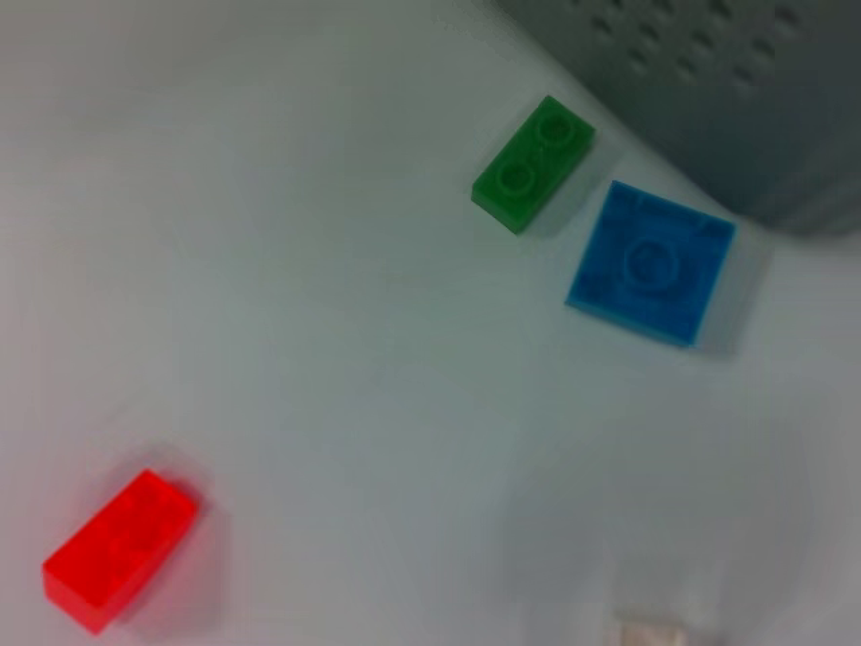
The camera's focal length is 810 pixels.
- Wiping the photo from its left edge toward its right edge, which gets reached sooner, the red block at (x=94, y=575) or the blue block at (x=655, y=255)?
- The red block.
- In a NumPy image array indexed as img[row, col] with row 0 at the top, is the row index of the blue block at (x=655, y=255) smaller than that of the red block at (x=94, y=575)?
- Yes.
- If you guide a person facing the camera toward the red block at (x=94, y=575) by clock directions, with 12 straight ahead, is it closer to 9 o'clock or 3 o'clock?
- 3 o'clock.
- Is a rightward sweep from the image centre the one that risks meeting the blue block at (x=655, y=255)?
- Yes.
